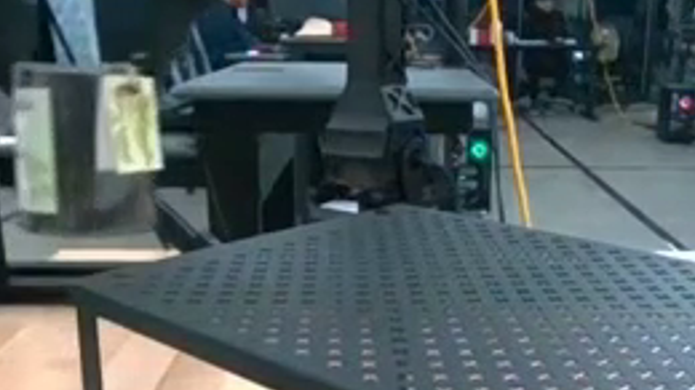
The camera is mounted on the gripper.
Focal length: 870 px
Of pixel (220, 273) and pixel (316, 1), which is a longer way from the camera?
pixel (316, 1)
Nearer to camera: pixel (140, 134), or pixel (421, 44)?
pixel (140, 134)
is the camera less than 4 metres away from pixel (690, 30)
No
Range to pixel (621, 1) in m?
5.37
Estimate the camera's range to pixel (172, 190). Answer in m.
1.23
